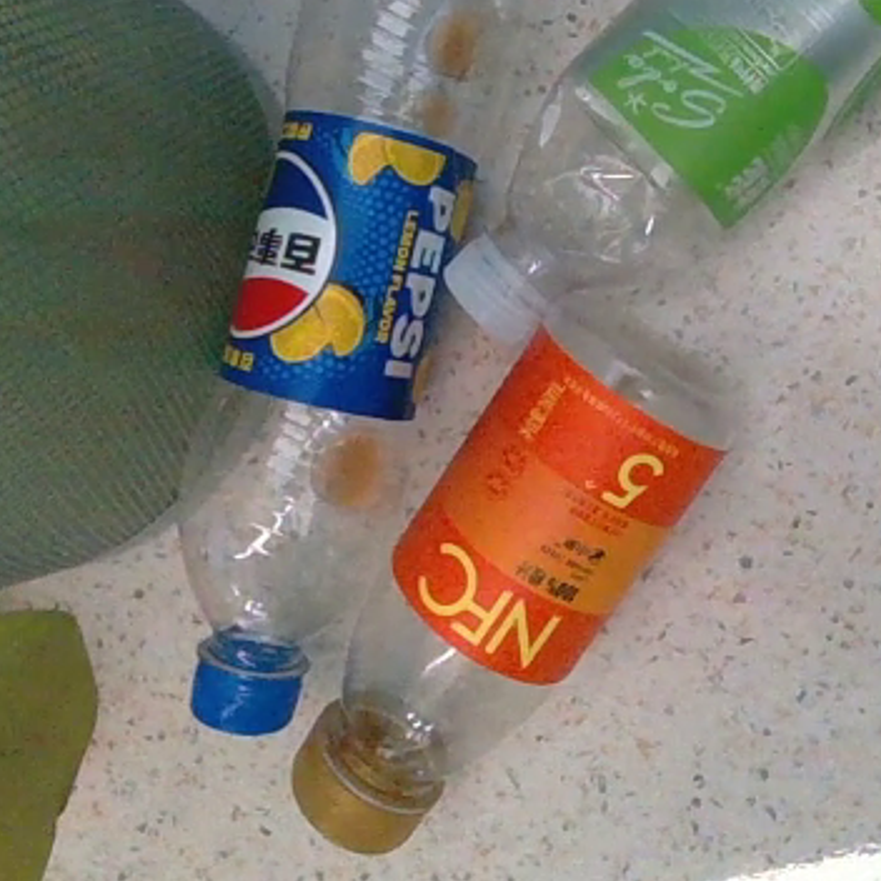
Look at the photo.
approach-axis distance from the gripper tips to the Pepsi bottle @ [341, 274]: 0.17 m
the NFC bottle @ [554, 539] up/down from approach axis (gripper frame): Down: 0.08 m
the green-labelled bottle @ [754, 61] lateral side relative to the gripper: Right
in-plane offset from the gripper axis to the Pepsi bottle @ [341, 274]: Left: 0.06 m and down: 0.04 m
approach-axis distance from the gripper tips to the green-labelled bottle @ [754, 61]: 0.17 m
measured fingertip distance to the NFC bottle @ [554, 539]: 0.14 m
